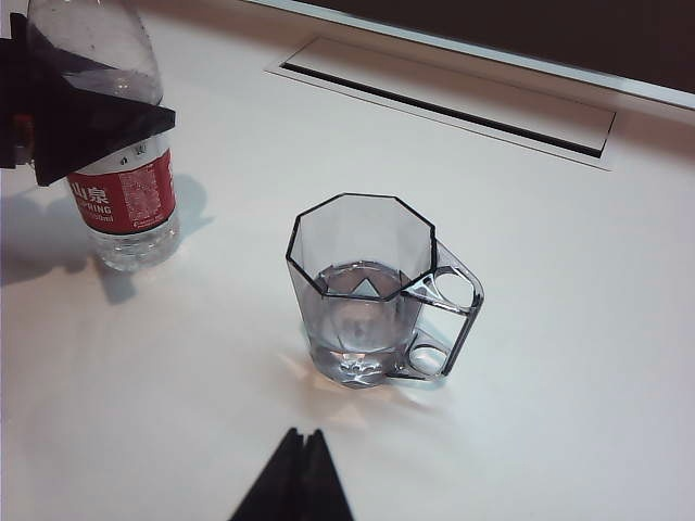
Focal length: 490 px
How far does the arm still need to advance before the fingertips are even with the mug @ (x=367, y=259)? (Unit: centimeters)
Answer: 20.4 centimeters.
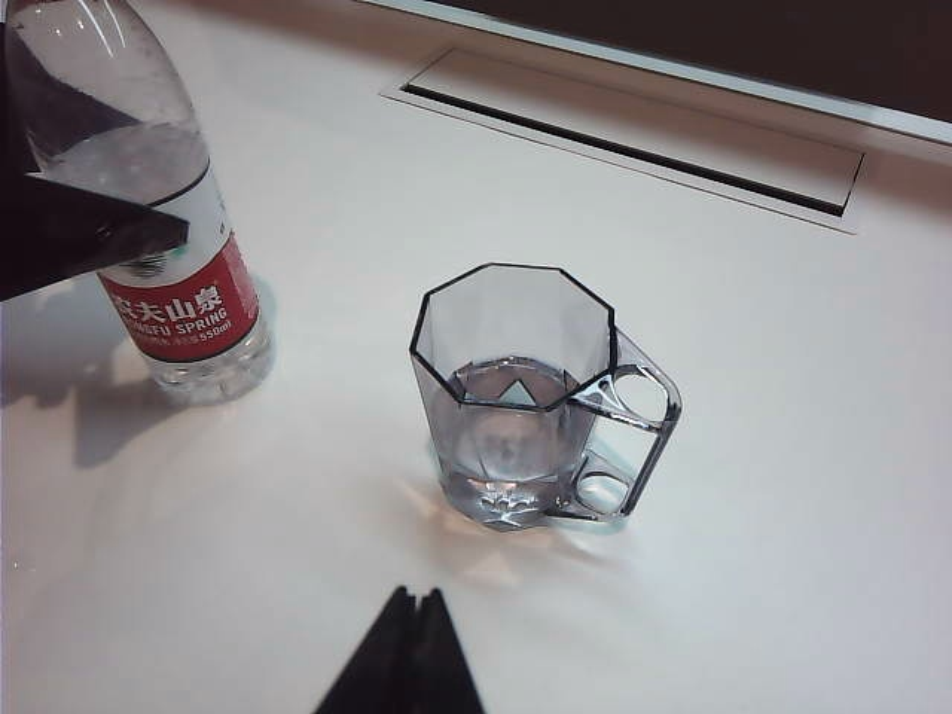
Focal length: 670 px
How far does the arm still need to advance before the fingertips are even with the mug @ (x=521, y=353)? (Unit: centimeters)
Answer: 20.3 centimeters.
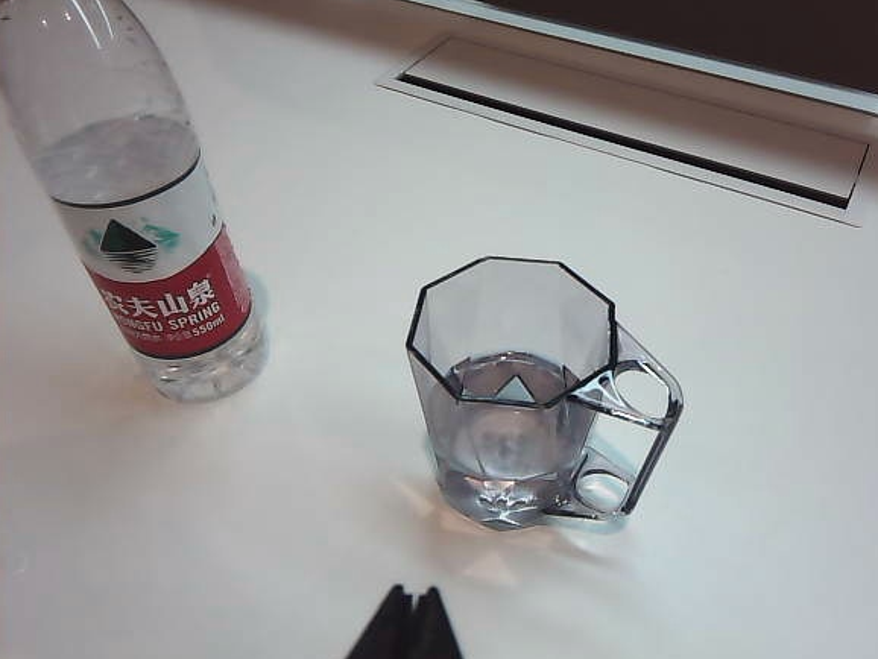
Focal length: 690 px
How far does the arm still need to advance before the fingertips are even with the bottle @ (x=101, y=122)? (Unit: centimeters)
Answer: 19.0 centimeters.
